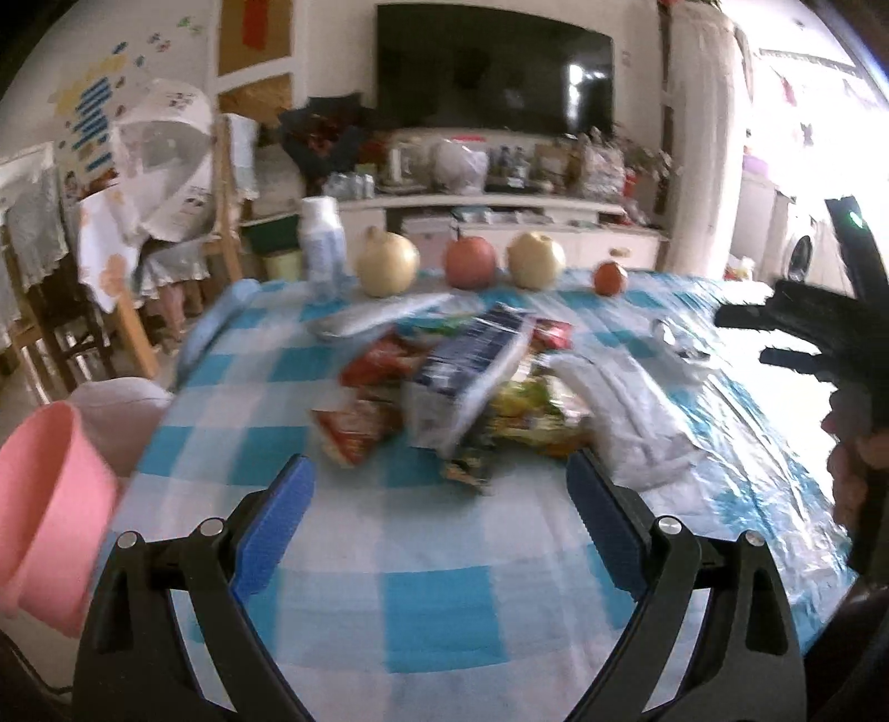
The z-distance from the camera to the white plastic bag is 226 mm.
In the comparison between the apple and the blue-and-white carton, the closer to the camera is the blue-and-white carton.
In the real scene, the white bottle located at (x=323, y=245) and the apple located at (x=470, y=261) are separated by 183 mm, point to point.
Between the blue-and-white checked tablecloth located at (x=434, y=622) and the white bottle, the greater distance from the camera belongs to the white bottle.
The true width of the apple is 71 mm.
